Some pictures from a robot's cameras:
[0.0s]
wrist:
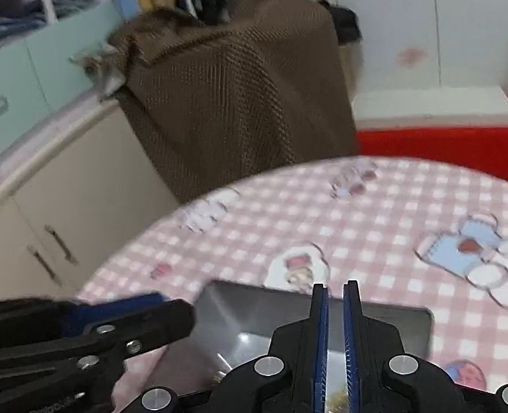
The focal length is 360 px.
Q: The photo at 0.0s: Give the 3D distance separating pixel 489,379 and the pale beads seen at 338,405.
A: 0.100 m
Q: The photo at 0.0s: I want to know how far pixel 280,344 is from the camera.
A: 0.092 m
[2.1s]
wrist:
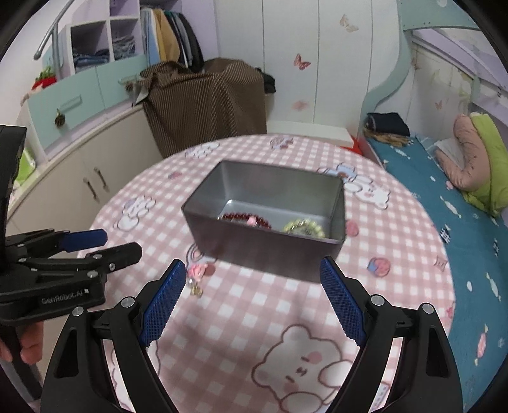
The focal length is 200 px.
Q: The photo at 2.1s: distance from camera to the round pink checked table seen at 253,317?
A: 0.163 m
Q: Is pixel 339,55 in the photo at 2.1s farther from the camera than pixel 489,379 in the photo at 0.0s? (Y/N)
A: Y
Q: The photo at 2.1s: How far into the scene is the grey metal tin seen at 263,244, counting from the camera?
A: 0.164 m
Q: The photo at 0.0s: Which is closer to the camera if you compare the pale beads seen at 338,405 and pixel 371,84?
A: The pale beads seen at 338,405
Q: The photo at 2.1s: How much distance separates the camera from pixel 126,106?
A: 0.780 m
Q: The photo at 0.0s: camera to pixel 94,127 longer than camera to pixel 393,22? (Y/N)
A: N
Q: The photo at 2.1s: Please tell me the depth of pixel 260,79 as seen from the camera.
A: 0.951 m
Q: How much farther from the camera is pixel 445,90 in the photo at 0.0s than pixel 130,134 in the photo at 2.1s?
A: 0.503 m
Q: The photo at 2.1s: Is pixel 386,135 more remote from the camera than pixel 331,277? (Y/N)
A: Y
